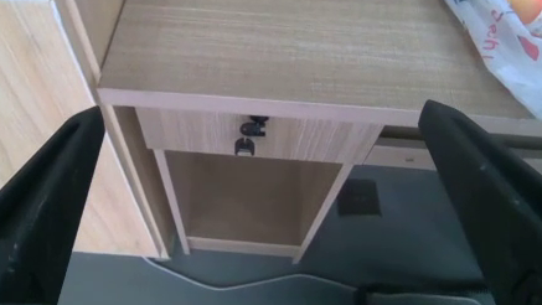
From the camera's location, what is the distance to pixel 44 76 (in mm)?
392

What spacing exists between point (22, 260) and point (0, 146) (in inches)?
21.11

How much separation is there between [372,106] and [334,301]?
0.719 metres

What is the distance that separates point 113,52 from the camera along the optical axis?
43.0 centimetres

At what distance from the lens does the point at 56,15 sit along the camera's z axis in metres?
0.327

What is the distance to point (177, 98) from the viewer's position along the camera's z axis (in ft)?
1.367

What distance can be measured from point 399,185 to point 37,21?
1.048 meters

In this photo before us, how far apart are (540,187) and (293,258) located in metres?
0.958

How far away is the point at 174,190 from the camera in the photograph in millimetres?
693

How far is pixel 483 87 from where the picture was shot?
46.2cm

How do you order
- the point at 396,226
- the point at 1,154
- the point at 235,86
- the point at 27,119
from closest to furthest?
the point at 235,86
the point at 27,119
the point at 1,154
the point at 396,226

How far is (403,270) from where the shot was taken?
108.5cm

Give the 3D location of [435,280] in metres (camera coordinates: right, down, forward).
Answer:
(0.396, 0.312, 1.084)

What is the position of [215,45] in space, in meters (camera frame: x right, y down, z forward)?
(-0.062, -0.118, 0.451)

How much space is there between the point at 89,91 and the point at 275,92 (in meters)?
0.194

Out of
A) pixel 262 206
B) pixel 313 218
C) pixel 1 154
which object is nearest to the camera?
pixel 1 154

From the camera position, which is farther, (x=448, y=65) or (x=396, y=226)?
(x=396, y=226)

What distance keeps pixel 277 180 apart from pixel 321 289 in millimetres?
282

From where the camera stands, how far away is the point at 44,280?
0.278 ft

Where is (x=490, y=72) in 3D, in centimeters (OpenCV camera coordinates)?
(23.4, -8.7, 47.6)

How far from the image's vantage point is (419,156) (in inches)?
21.52

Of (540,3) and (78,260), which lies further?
(78,260)

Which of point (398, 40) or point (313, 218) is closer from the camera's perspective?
point (398, 40)
